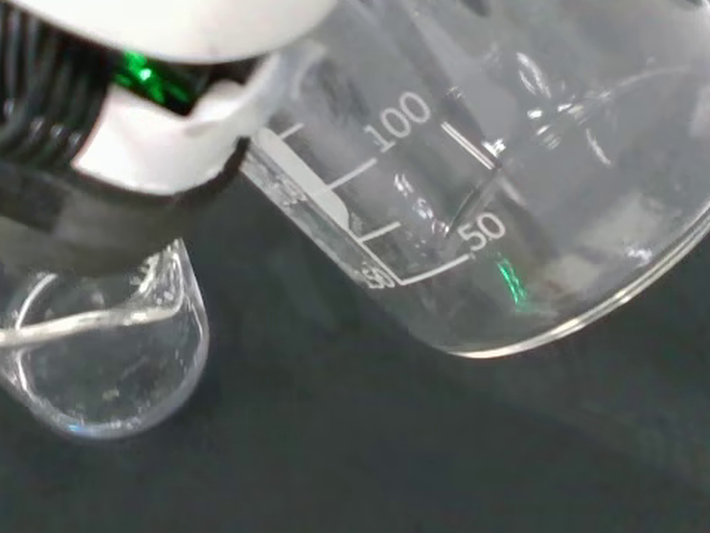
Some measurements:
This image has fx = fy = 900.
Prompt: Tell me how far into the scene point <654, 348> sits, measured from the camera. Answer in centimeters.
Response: 30.4 centimeters from the camera.

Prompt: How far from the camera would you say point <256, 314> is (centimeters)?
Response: Roughly 30.5 centimeters from the viewpoint.

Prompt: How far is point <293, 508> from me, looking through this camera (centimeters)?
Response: Roughly 27.8 centimeters from the viewpoint.

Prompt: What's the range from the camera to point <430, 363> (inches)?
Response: I'd say 11.8 inches.

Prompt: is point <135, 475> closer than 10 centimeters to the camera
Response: no

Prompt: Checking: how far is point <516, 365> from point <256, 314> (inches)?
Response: Roughly 3.5 inches.

